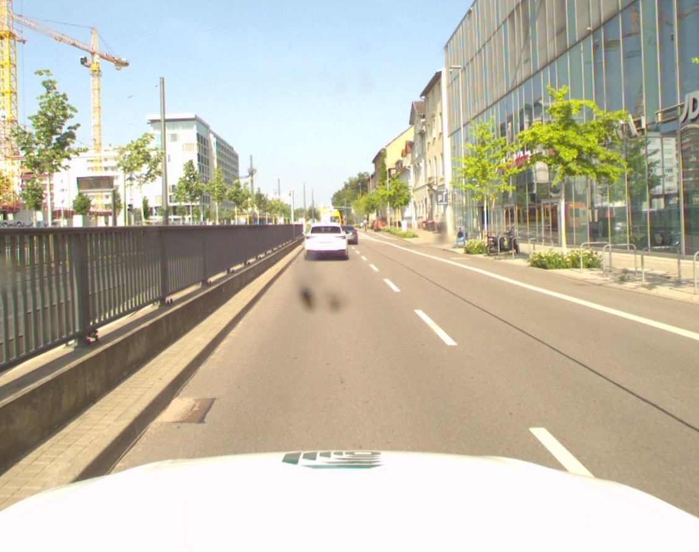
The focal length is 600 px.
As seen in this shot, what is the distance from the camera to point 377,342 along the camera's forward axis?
25.3ft

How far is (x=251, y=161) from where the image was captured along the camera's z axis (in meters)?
73.0

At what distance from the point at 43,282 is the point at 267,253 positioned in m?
16.0

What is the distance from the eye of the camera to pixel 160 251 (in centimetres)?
739

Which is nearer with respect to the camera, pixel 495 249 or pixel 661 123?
pixel 661 123

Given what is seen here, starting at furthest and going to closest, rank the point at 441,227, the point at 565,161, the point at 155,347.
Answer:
the point at 441,227 → the point at 565,161 → the point at 155,347

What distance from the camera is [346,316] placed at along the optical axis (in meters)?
9.83

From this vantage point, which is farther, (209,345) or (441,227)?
(441,227)

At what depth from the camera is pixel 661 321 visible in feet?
29.9

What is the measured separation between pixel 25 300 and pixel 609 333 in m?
7.02

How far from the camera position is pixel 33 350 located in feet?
13.7

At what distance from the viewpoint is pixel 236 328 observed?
345 inches

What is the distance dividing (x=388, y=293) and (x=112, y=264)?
25.8 ft

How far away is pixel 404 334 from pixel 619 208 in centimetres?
1939

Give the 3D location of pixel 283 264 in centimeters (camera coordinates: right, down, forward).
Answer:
(-226, -40, 2015)

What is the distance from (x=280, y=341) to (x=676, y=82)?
57.1 feet

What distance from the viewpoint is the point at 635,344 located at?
24.8 ft

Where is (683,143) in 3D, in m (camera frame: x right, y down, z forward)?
(10.58, -4.19, 19.37)

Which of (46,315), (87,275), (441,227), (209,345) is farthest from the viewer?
(441,227)

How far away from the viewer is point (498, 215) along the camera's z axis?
4092 cm

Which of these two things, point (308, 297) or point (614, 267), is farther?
point (614, 267)

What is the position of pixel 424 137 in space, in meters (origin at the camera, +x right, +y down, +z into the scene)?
(8.53, -15.87, 68.87)

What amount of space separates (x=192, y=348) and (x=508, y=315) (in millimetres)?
5263
